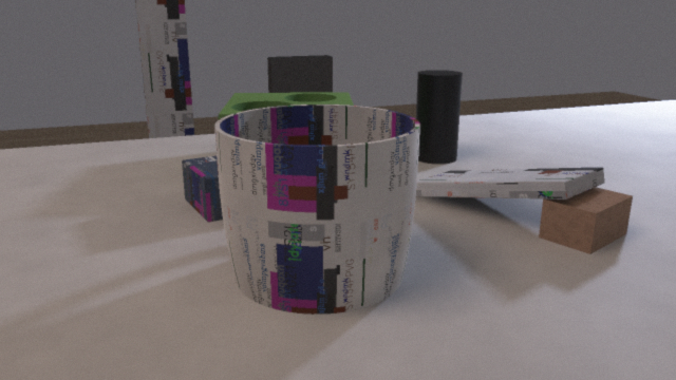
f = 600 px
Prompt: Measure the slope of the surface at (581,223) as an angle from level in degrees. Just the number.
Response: 90

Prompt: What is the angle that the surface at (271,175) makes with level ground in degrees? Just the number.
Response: 89

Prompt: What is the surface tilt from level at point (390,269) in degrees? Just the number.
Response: 83

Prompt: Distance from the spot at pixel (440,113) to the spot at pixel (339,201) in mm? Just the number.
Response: 259

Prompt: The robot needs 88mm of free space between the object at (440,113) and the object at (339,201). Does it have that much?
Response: yes

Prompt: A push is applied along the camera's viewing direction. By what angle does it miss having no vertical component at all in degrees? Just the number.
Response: 18

